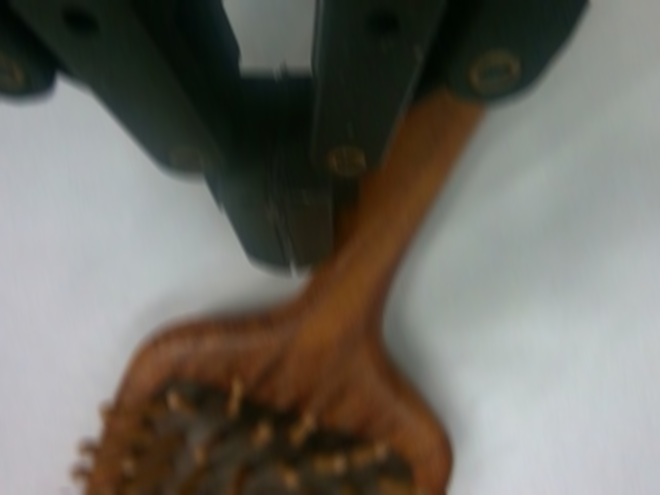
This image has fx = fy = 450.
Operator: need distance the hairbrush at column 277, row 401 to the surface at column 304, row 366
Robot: The straight-line distance between the hairbrush at column 277, row 401 and the surface at column 304, row 366 is 1.0 centimetres.
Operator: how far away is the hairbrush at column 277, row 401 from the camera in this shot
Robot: In camera coordinates, the hairbrush at column 277, row 401 has a depth of 9.9 centimetres.
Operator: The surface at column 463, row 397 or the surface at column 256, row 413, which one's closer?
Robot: Comparing the surface at column 256, row 413 with the surface at column 463, row 397, the nearer to the camera is the surface at column 256, row 413.
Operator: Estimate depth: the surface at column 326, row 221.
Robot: The surface at column 326, row 221 appears at a camera distance of 8.3 centimetres.
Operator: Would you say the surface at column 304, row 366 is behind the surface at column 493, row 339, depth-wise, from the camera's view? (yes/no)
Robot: No
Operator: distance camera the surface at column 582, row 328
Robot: From where the picture was taken, the surface at column 582, row 328 is about 11.8 centimetres away.
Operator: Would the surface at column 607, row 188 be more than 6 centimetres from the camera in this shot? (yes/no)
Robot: Yes
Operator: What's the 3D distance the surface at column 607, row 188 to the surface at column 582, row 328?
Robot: The 3D distance between the surface at column 607, row 188 and the surface at column 582, row 328 comes to 3.7 centimetres.
